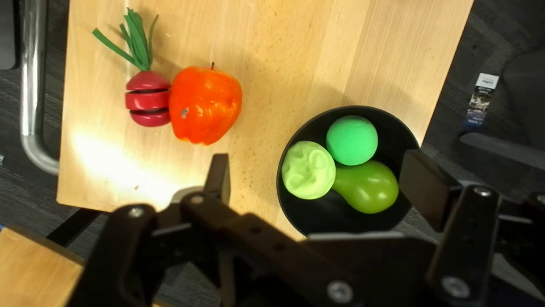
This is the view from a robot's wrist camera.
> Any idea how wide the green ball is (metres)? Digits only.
0.056
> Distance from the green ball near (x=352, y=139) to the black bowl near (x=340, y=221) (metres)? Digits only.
0.131
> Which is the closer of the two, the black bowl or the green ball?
green ball
